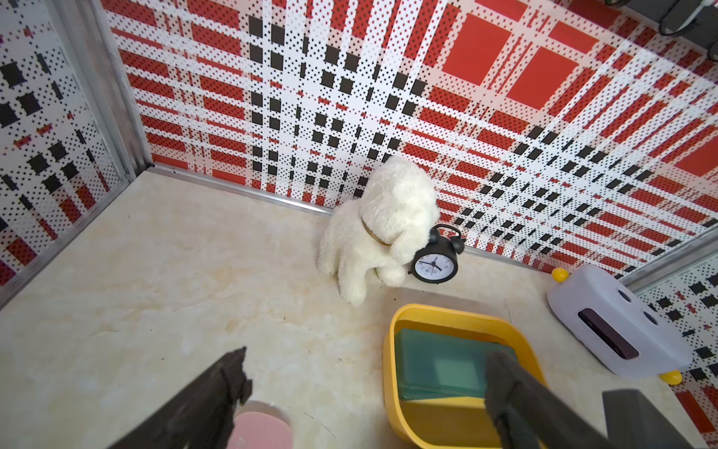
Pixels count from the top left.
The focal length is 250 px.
is the alarm clock at (435, 265) on the right or left of the robot hand in this shot? Format: JSON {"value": "right"}
If a person nudged the yellow tub at (447, 423) into line with the gripper, toward which side of the image would they nudge it? Format: JSON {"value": "left"}
Image-space vertical direction needed to move the alarm clock at (435, 265) onto the yellow tub at (447, 423): up or down? Format: JSON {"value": "down"}
